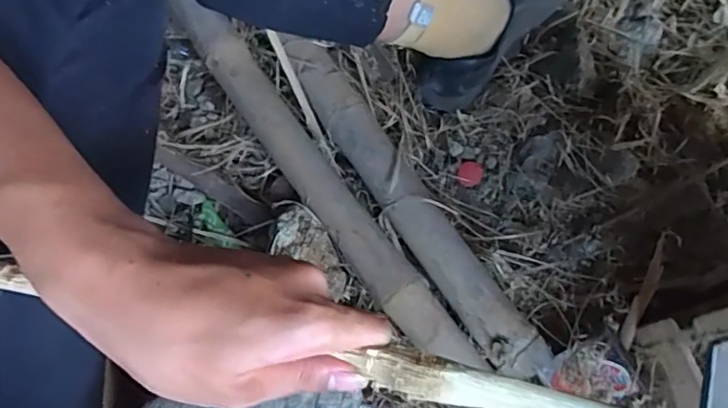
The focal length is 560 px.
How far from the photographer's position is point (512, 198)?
65.1 cm

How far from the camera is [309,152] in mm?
611

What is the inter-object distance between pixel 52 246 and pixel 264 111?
0.39 metres

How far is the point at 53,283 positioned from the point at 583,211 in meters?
0.56

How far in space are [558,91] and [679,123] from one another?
0.489 feet

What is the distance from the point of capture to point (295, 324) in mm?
244

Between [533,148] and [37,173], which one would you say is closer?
[37,173]

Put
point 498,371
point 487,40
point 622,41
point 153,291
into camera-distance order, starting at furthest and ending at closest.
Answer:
1. point 622,41
2. point 487,40
3. point 498,371
4. point 153,291

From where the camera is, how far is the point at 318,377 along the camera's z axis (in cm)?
26.5

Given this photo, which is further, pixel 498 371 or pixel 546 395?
pixel 498 371

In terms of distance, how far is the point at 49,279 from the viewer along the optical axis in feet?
0.78

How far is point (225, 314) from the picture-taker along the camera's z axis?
24.1cm

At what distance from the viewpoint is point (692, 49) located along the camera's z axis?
0.70 metres

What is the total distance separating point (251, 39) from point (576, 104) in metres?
0.40

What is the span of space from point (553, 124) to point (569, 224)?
12.2cm

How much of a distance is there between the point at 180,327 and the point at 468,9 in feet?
1.57

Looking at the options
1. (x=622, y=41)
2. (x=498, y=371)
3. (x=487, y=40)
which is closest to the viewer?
(x=498, y=371)

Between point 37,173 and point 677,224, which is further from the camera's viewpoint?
point 677,224

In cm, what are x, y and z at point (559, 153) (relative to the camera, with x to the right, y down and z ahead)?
(23.5, -6.0, 65.9)

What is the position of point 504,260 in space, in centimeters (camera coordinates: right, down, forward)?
(15.3, 6.1, 60.2)

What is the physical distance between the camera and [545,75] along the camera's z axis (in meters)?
0.68

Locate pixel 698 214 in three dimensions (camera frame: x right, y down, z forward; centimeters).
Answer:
(39.1, 1.2, 63.0)

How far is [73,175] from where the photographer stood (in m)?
0.26
